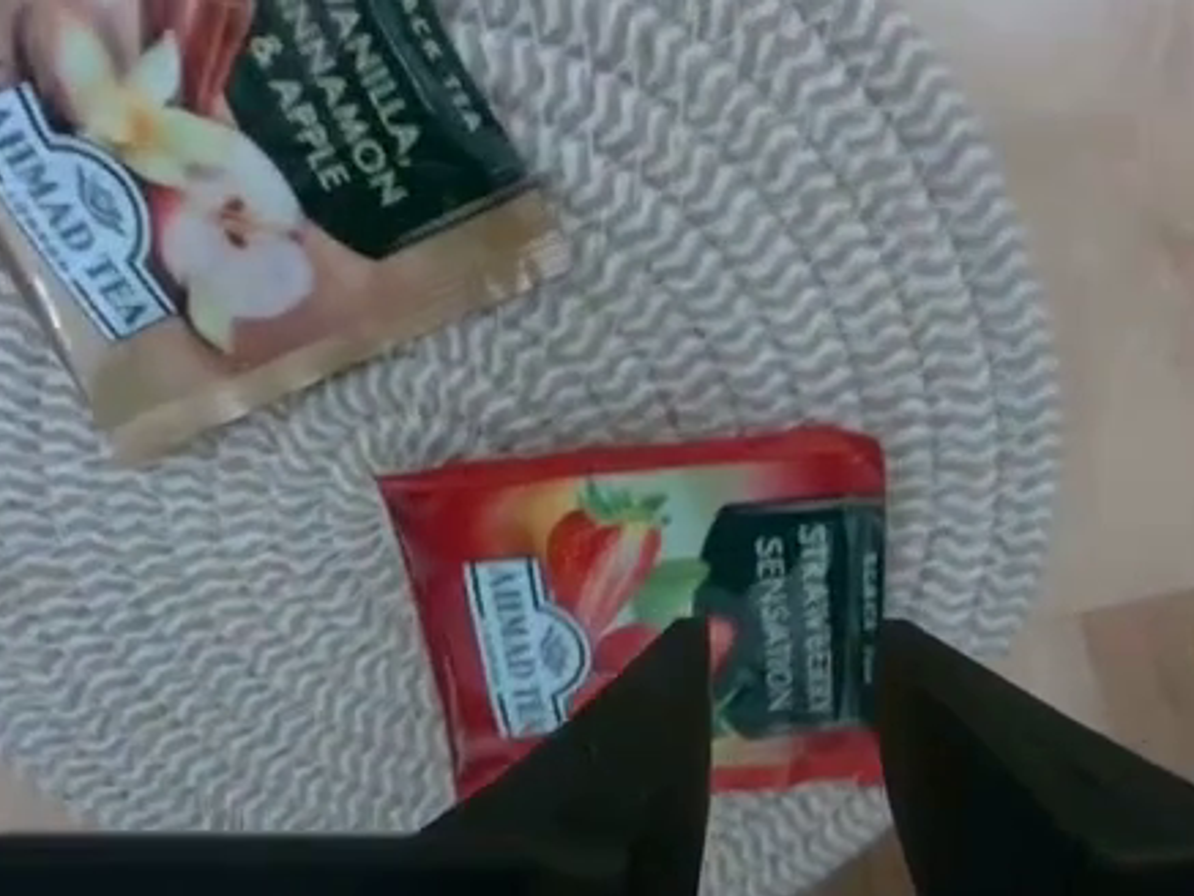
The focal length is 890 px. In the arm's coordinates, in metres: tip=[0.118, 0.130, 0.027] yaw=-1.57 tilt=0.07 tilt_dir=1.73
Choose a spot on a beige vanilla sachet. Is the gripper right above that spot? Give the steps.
Beige vanilla sachet: at (241, 189)
Where the gripper would land: (790, 543)
Offset right in the image ≈ -0.078 m
Offset up in the image ≈ 0.052 m
Image right, in the arm's axes = (cos(yaw), sin(yaw)) = (cos(-1.57), sin(-1.57)) = (0.001, -1.000)
Image up, in the arm's axes = (-sin(yaw), cos(yaw)) = (1.000, 0.001)
Move = offset right × image right + offset up × image up = -0.078 × (0.001, -1.000) + 0.052 × (1.000, 0.001) = (0.052, 0.078) m
Goal = tip + move = (0.118, 0.130) + (0.052, 0.078) = (0.170, 0.208) m
Length of the move = √(0.052² + 0.078²) = 0.094 m
Lined up (within 0.02 m)? 0.094 ≥ 0.02, so no
